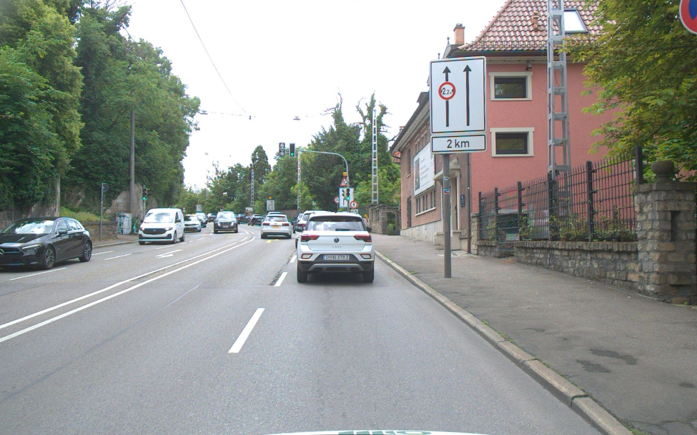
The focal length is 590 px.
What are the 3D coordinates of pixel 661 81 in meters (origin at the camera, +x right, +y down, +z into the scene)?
(4.85, -2.00, 9.26)

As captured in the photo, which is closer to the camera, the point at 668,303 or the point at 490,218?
the point at 668,303

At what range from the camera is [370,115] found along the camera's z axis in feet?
183

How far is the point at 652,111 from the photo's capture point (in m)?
8.17

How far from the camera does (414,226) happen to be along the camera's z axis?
3262 cm

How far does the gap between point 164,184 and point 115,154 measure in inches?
256

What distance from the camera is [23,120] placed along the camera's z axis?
2203 centimetres

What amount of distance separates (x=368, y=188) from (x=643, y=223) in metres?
40.1

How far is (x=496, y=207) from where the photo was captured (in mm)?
17758

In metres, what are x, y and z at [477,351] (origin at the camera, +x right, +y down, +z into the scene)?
(1.40, 1.48, 6.62)

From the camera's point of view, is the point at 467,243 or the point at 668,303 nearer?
the point at 668,303

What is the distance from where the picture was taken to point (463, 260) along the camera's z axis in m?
17.2

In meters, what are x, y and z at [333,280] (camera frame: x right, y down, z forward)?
(-0.47, 1.48, 13.61)

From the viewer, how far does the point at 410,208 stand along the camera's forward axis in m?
35.4

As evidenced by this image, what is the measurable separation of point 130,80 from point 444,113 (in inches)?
1557

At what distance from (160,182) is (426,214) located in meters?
25.7

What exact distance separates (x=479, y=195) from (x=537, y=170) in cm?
220

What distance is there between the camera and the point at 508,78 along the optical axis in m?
20.7

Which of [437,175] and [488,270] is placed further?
[437,175]

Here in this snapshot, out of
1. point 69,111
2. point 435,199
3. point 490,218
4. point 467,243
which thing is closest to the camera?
point 490,218

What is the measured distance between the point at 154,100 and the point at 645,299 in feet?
120

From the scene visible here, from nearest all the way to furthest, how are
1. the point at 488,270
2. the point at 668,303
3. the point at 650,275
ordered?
the point at 668,303
the point at 650,275
the point at 488,270

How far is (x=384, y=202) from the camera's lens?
1956 inches
